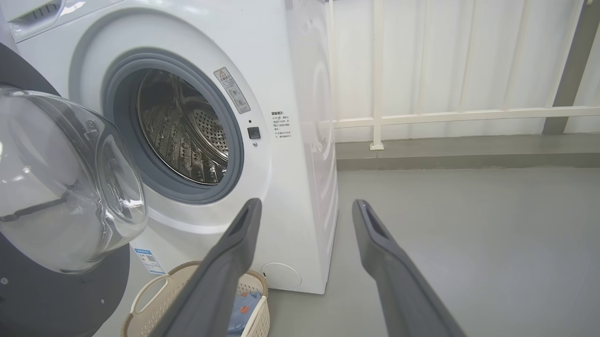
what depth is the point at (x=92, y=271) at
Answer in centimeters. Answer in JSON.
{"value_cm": 37.0}
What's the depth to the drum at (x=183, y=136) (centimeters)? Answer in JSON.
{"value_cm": 84.9}
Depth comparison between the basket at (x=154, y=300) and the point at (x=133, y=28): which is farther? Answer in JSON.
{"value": "basket at (x=154, y=300)"}
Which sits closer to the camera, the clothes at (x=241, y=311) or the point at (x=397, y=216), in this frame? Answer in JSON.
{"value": "clothes at (x=241, y=311)"}
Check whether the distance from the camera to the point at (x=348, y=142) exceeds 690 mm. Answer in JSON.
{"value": true}
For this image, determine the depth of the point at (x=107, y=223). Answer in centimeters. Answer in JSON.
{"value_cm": 36.5}
